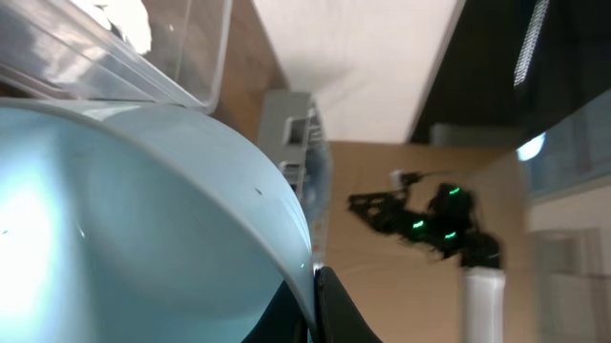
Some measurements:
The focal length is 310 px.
The vector from the surface at (504, 229) to the surface at (450, 168) has a length of 271 mm.
Measured from the camera, the surface at (522, 225) sits behind the surface at (100, 204) by 915 mm.
The surface at (450, 168) appears at a camera distance of 1129 mm.
Of the surface at (151, 307) and the surface at (504, 229), the one sitting further away is the surface at (504, 229).
From where the picture was taken, the surface at (427, 160) is about 1149 mm away.
The z-distance from the camera to the surface at (252, 87) is 592 mm.
The Euclidean distance from the surface at (151, 307) to the surface at (427, 160) measures 1133 mm.
